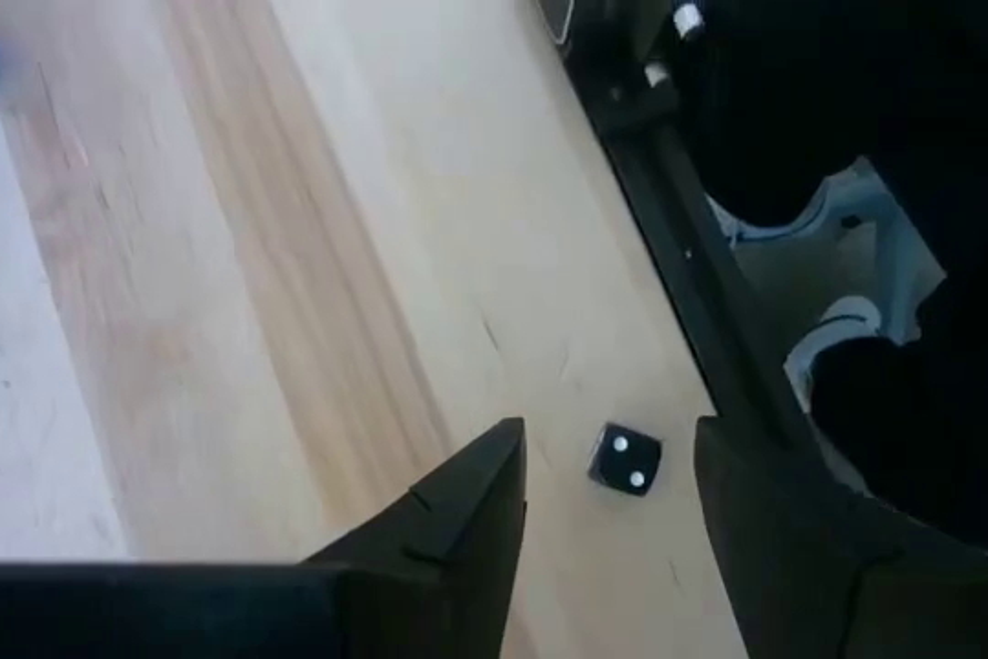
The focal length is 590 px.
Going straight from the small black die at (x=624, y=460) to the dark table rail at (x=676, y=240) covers 5.6 cm.
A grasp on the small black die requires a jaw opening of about 1.5 cm.
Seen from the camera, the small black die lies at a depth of 13.6 cm.
